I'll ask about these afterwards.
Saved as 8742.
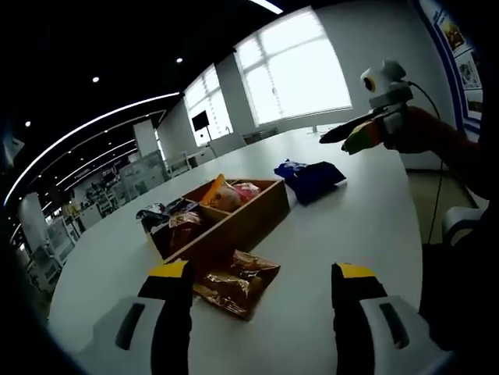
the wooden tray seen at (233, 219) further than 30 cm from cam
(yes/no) no
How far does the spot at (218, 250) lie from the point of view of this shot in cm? 17
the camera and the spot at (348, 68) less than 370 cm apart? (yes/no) yes
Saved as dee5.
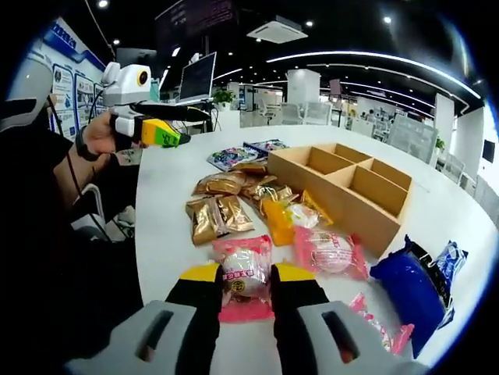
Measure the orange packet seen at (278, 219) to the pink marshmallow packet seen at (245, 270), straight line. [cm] 7
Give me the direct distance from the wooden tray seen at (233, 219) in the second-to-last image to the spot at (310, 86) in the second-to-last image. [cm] 249
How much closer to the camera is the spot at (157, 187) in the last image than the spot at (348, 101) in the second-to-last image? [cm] 151
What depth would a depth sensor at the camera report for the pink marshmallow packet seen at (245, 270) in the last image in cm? 10
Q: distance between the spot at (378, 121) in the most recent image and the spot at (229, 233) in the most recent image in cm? 588
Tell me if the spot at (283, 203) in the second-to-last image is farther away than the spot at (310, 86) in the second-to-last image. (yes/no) no
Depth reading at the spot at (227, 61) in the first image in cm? 249
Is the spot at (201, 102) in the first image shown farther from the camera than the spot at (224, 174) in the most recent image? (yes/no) yes
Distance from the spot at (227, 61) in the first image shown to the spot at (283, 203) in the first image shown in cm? 346
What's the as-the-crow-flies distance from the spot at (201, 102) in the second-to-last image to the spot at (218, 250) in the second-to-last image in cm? 426
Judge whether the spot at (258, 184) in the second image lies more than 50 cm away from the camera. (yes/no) no
